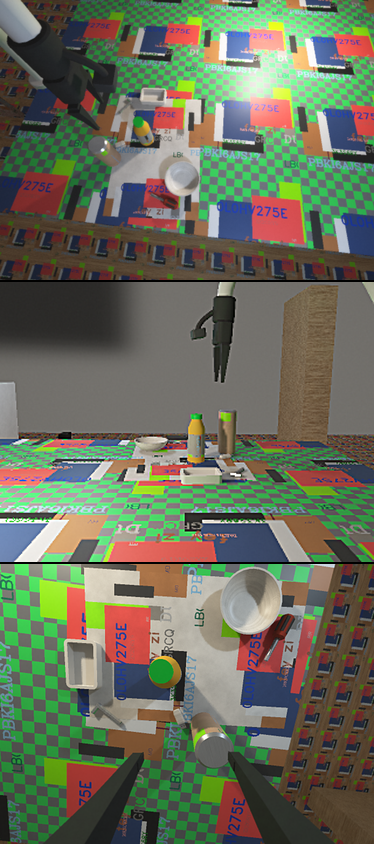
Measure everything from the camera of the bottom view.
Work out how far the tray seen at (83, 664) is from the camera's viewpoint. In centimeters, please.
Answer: 31.7 cm
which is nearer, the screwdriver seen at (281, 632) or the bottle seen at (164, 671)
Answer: the bottle
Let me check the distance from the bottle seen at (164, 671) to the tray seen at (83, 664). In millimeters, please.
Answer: 220 mm
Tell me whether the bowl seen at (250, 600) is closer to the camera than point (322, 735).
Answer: yes
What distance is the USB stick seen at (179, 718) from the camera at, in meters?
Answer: 0.332 m
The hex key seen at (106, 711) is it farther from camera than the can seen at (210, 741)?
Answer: yes
